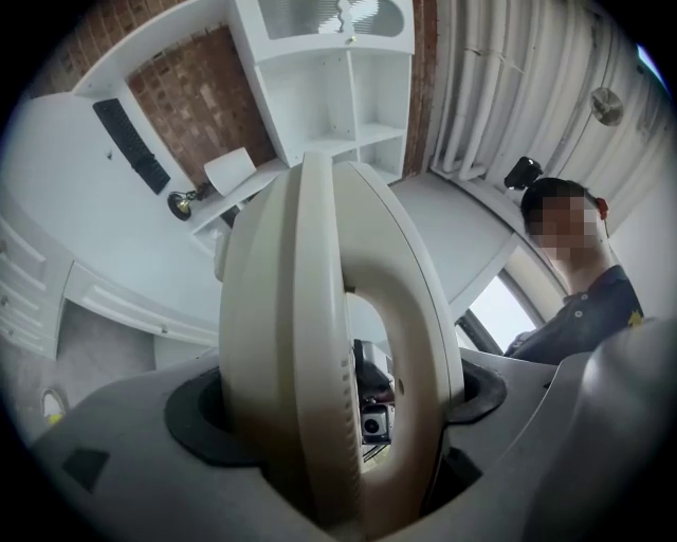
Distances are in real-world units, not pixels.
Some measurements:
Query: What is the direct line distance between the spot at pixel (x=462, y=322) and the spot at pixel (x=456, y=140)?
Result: About 57.3 inches.
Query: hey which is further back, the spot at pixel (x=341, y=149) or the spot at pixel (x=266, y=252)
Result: My answer is the spot at pixel (x=341, y=149).
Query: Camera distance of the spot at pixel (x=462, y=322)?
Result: Depth: 42.7 inches.
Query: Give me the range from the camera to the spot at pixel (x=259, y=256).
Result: The spot at pixel (x=259, y=256) sits about 2.8 inches away.
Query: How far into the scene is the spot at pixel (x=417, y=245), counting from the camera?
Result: Somewhere near 2.7 inches.
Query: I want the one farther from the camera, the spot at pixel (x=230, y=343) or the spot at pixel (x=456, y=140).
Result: The more distant is the spot at pixel (x=456, y=140).
